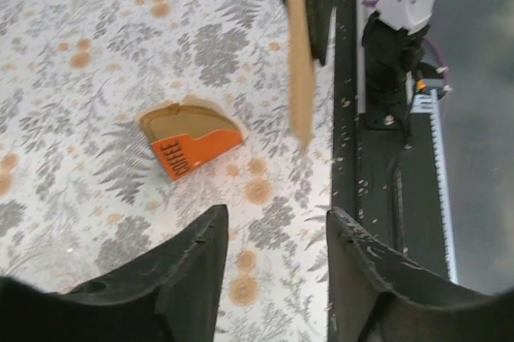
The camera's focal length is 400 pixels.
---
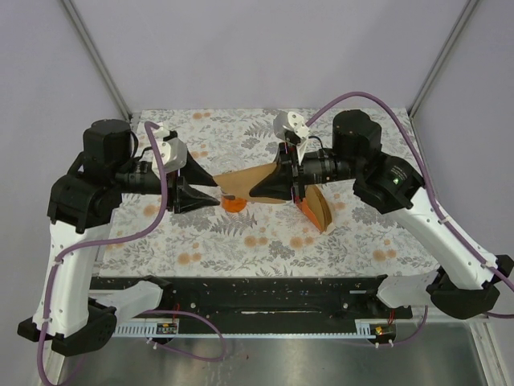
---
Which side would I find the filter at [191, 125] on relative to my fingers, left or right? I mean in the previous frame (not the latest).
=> left
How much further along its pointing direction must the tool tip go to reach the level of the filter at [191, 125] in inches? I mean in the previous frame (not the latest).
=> 12.4
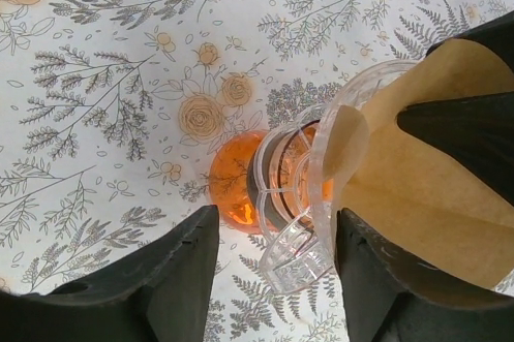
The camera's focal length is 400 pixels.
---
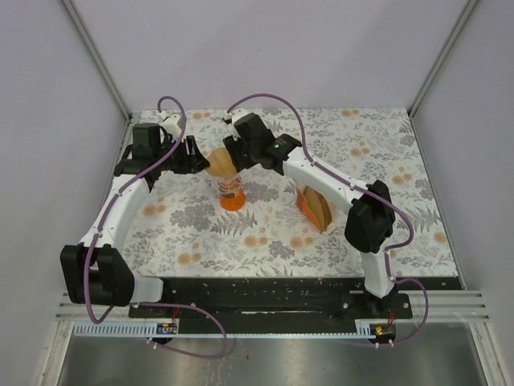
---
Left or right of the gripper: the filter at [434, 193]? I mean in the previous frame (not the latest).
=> right
